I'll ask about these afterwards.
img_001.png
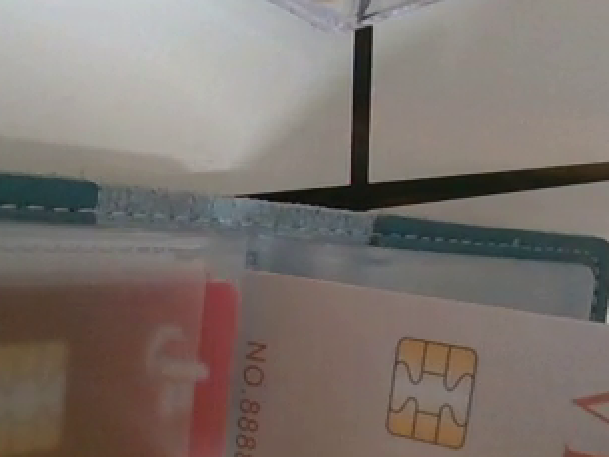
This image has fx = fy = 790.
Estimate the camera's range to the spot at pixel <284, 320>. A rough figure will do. 9 cm
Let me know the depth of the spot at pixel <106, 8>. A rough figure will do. 9 cm
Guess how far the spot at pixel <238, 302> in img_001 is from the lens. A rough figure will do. 9 cm
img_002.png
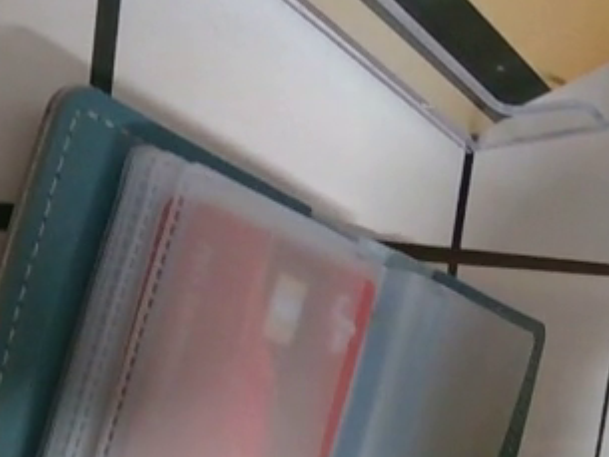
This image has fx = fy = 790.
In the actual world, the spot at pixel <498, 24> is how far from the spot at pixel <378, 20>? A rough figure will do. 2 cm
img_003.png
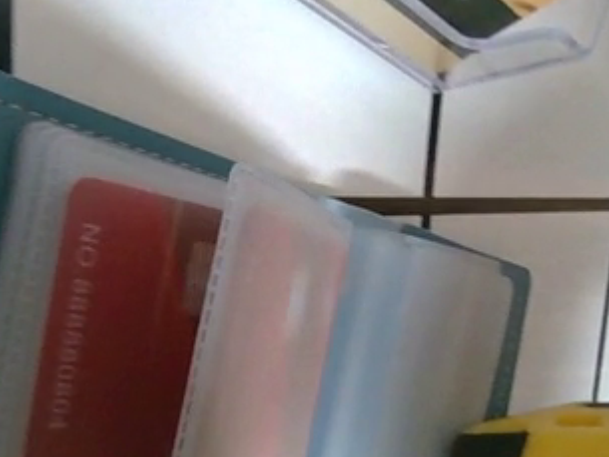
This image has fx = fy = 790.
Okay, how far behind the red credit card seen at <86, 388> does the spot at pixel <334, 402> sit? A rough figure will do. 4 cm
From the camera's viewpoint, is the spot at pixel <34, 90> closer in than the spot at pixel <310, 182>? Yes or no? yes
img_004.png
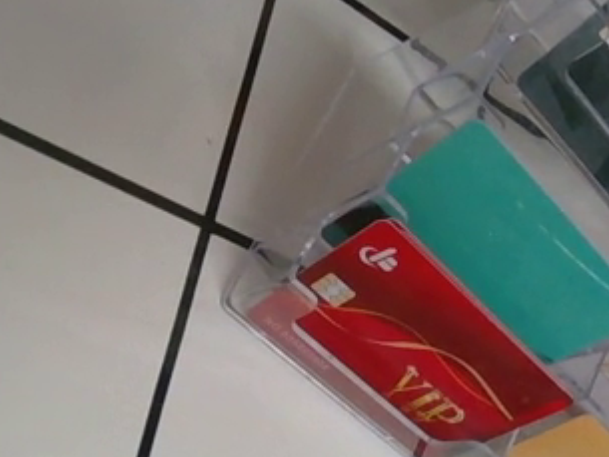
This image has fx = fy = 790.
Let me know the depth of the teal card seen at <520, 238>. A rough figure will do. 23 cm
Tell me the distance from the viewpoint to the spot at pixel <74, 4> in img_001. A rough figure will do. 9 cm
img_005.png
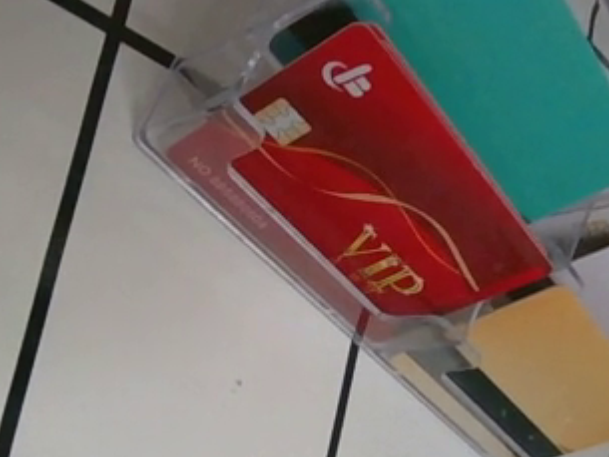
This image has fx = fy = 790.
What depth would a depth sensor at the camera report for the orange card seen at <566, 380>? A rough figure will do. 24 cm
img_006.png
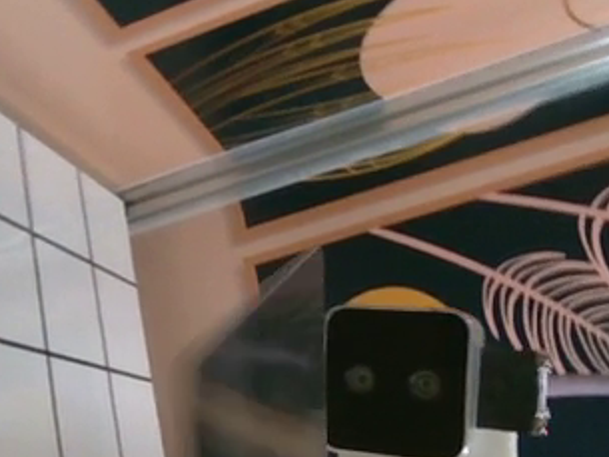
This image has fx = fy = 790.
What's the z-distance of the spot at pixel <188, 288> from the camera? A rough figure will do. 86 cm
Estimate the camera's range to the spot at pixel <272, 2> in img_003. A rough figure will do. 14 cm
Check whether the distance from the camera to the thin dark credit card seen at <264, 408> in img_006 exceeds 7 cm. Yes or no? yes
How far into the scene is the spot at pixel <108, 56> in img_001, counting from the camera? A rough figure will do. 9 cm
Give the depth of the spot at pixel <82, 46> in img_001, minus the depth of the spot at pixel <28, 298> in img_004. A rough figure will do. -11 cm
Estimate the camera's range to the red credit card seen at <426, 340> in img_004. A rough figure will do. 23 cm
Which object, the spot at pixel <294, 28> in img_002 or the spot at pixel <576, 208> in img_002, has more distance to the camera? the spot at pixel <576, 208> in img_002
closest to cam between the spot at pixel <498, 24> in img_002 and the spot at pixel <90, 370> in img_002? the spot at pixel <90, 370> in img_002
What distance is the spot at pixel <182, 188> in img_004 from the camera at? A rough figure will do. 23 cm
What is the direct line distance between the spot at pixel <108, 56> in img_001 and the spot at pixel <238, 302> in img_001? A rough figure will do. 3 cm
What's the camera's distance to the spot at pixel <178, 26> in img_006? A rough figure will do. 64 cm
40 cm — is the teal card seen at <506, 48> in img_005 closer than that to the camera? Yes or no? yes
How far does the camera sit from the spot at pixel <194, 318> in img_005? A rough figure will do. 19 cm
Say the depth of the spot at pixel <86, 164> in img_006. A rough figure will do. 76 cm
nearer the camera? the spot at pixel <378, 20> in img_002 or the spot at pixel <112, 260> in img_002 the spot at pixel <112, 260> in img_002
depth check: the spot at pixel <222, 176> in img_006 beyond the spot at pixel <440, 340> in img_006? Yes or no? yes
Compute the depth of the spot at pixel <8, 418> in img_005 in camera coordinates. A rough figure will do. 15 cm
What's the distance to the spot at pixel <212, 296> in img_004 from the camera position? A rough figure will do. 23 cm
